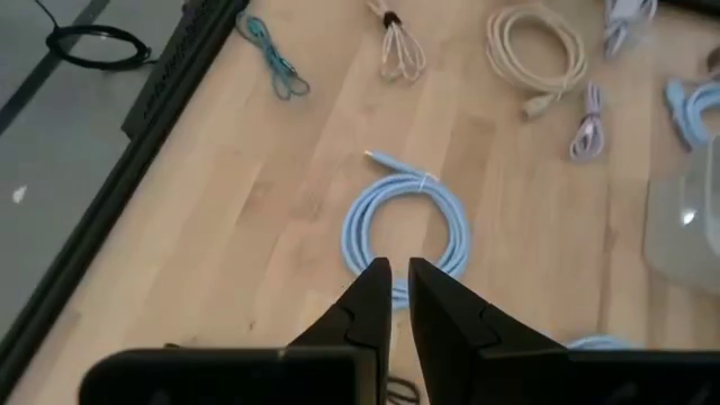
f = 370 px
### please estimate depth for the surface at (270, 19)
Roughly 18.3 inches

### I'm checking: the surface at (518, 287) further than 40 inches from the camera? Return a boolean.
False

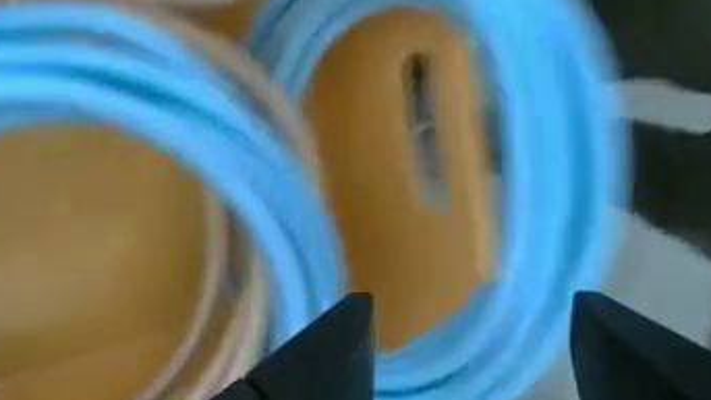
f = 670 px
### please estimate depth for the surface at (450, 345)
Roughly 6.5 inches

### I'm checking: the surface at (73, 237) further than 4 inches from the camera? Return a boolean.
True

